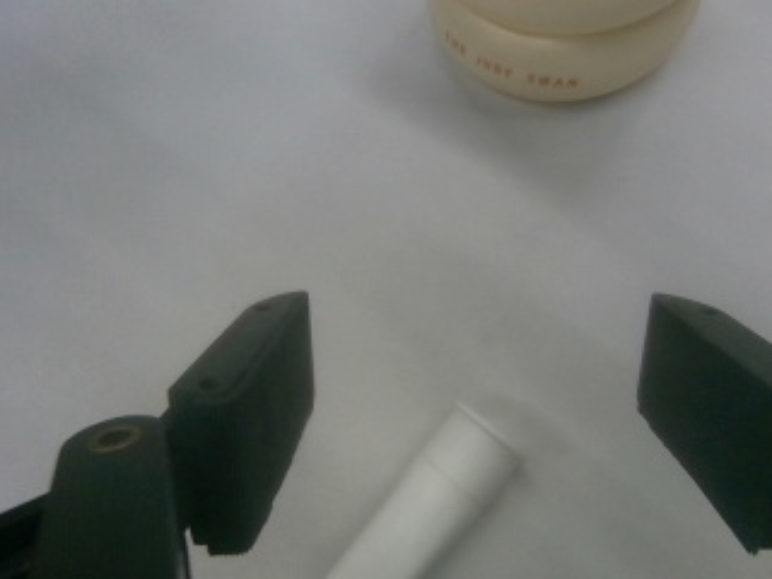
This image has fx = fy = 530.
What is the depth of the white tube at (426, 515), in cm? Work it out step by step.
Real span ≈ 2.0 cm
Opposite edges: (394, 489), (454, 538)
Span in pixels = √((454 - 394)² + (538 - 489)²) = 77 px
Depth = focal length · real span / span in pixels = 530 · 2.0 / 77 = 13.8 cm
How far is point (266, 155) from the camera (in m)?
0.211
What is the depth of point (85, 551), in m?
0.048
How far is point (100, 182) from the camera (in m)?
0.215
